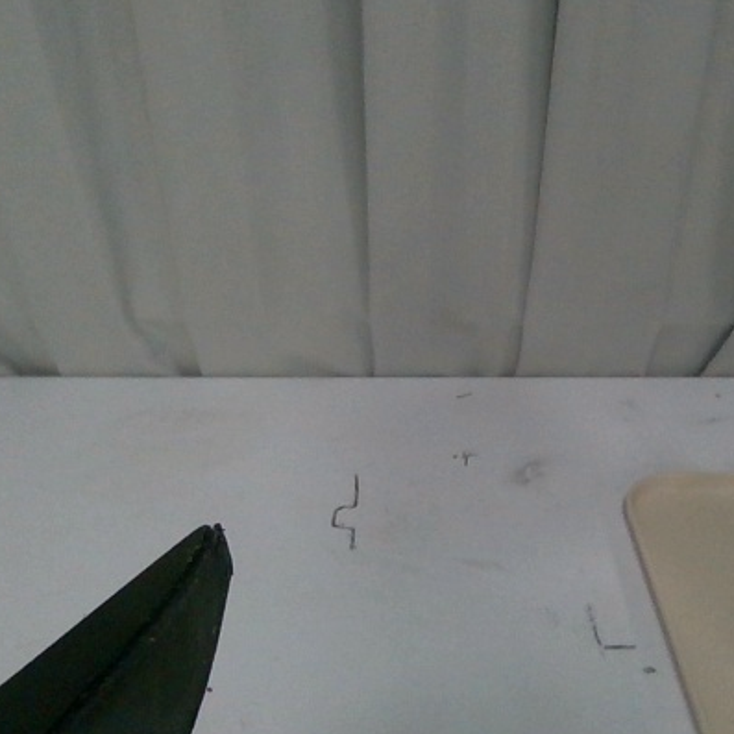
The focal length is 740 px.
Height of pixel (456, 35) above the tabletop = 27.3cm
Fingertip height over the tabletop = 25.3cm
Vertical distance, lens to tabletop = 32.3cm
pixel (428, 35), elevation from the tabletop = 27.3cm
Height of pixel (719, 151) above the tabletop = 20.0cm
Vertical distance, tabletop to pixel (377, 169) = 18.8cm
